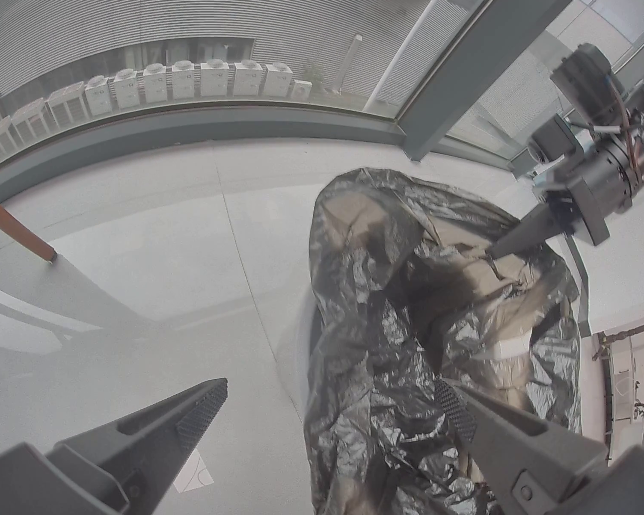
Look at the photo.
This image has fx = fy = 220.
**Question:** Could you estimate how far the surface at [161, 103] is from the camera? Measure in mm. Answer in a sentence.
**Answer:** The depth of the surface at [161, 103] is 373 mm.

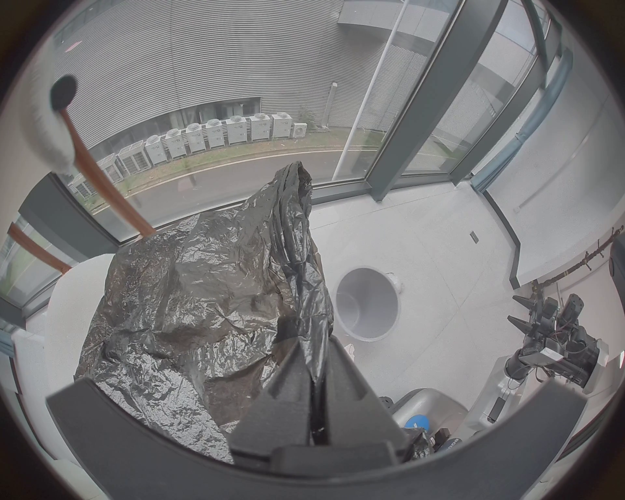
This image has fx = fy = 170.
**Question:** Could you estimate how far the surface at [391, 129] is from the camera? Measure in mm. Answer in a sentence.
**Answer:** The depth of the surface at [391, 129] is 688 mm.

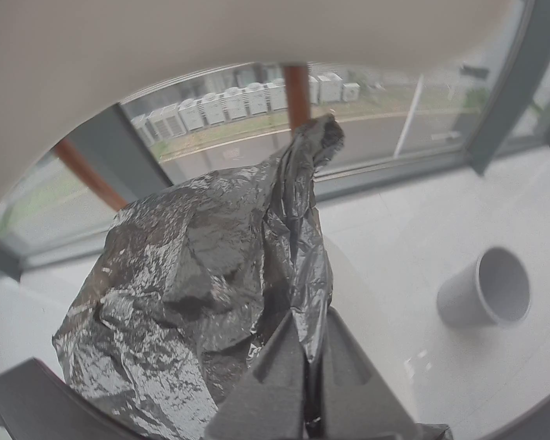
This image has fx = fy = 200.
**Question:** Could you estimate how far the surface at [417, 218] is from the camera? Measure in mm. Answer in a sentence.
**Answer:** The depth of the surface at [417, 218] is 662 mm.

